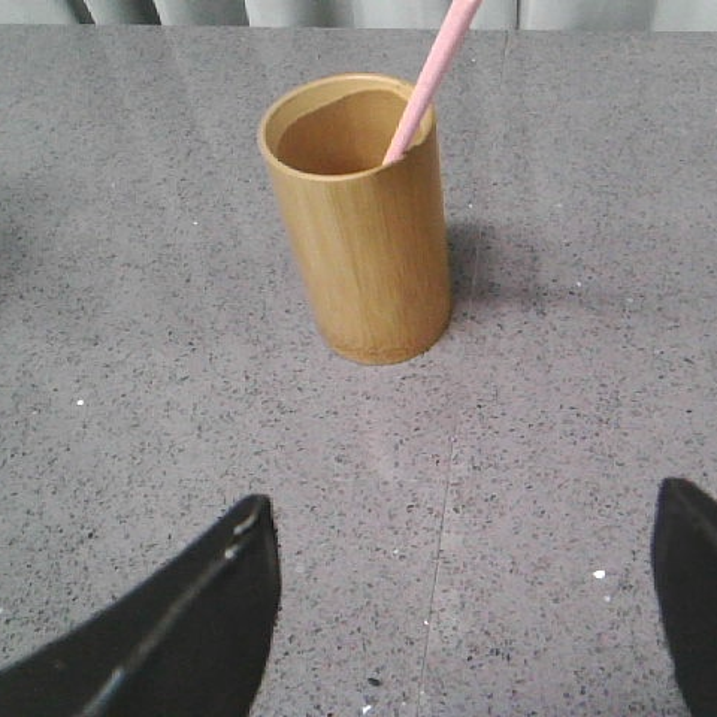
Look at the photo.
Q1. sideways offset the bamboo cylinder located at column 363, row 220 vs gripper
In centimetres, please. A rough figure will do.
A1. 5 to the left

Q2. Is the bamboo cylinder located at column 363, row 220 beyond where the jaws end up after a 10 centimeters advance along their pointing direction? Answer yes or no.
A2. yes

